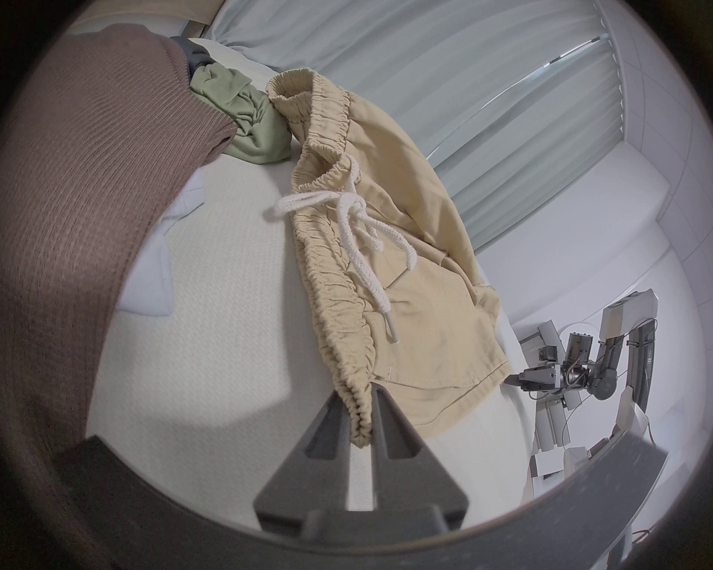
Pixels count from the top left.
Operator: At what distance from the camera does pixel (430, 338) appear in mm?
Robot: About 147 mm
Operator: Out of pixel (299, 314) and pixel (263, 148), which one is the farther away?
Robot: Pixel (263, 148)
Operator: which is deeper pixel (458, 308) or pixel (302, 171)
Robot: Pixel (458, 308)
